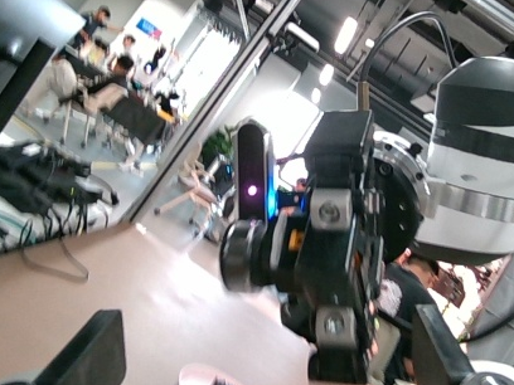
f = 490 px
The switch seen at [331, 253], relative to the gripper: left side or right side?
right
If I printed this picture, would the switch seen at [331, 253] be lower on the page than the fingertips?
no
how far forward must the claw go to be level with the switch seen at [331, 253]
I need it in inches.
3.1
